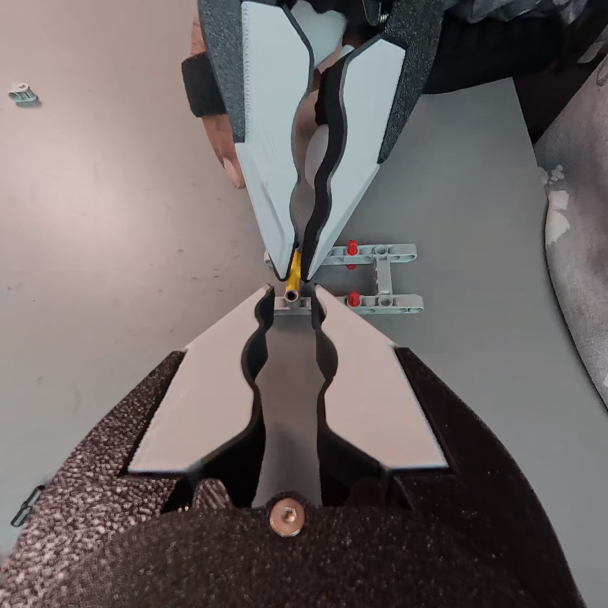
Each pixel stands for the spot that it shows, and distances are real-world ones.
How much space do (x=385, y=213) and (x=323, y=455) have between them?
0.171m

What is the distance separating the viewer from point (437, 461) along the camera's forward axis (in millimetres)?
63

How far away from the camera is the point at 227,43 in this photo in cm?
10.9

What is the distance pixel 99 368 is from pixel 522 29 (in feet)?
1.282

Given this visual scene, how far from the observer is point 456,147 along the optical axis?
0.771ft

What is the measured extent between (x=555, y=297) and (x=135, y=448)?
23.2 centimetres

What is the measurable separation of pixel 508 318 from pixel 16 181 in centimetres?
31.9

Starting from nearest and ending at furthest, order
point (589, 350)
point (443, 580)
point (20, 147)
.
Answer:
1. point (443, 580)
2. point (589, 350)
3. point (20, 147)

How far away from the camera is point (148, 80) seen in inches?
9.55

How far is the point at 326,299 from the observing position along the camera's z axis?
123mm

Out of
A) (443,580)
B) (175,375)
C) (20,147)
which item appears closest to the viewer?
(443,580)

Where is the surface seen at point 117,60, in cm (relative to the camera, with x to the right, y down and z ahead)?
(-14.6, -18.9, 24.9)

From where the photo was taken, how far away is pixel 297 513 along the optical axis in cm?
5.2

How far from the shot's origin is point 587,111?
200mm

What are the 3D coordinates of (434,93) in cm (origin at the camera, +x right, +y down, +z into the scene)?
(10.4, -16.6, 25.5)

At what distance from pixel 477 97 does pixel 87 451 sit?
33.4cm

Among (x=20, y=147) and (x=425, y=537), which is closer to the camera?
(x=425, y=537)

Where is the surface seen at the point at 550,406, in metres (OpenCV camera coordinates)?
(0.134, 0.056, 0.163)

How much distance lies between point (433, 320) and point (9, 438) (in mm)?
228

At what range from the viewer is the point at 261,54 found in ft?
0.372

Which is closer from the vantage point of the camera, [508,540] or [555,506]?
[508,540]

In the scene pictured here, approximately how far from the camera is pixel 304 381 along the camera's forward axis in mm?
161
